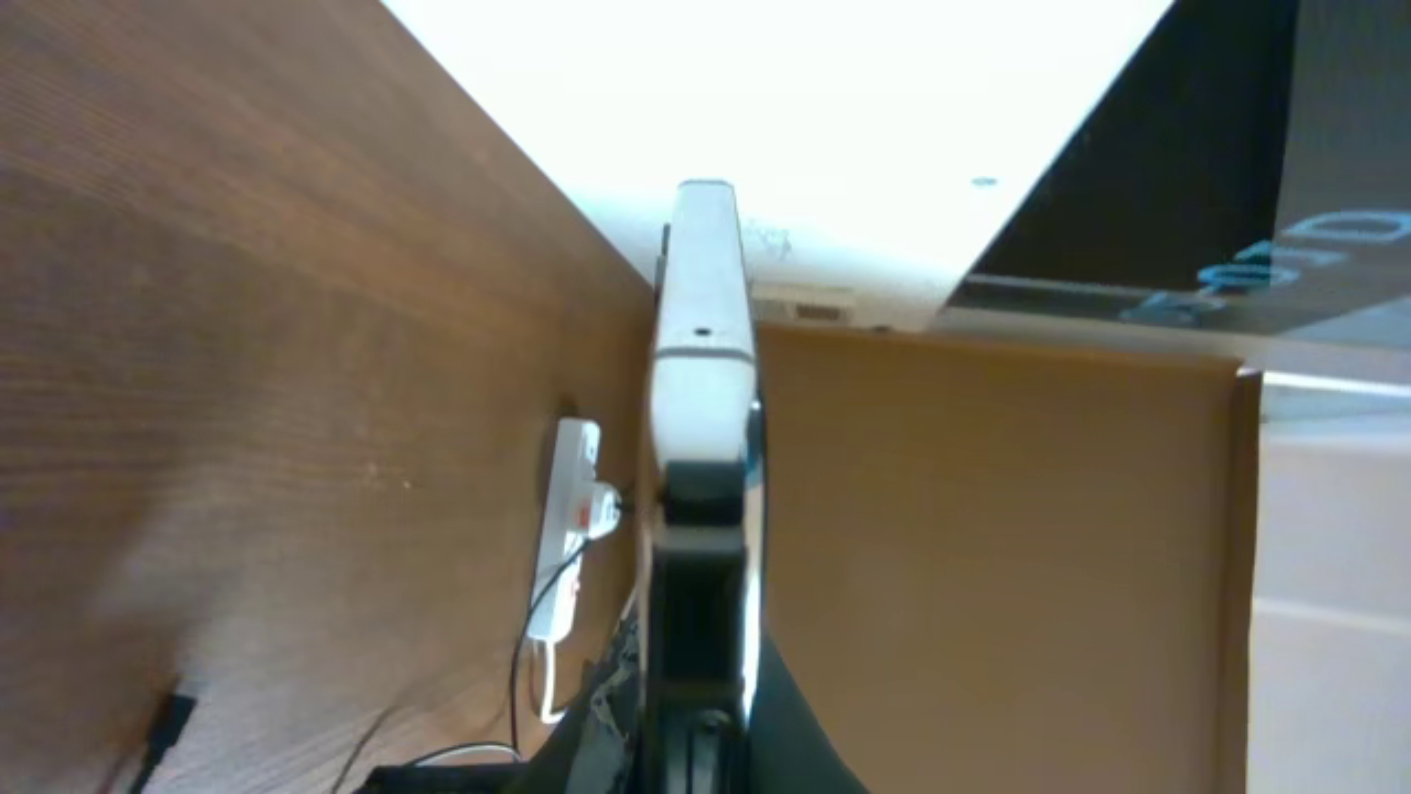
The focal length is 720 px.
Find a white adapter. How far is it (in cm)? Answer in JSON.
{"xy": [580, 506], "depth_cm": 64.8}
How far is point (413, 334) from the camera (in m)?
0.427
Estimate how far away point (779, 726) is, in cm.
6.4
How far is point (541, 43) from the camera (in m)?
0.392
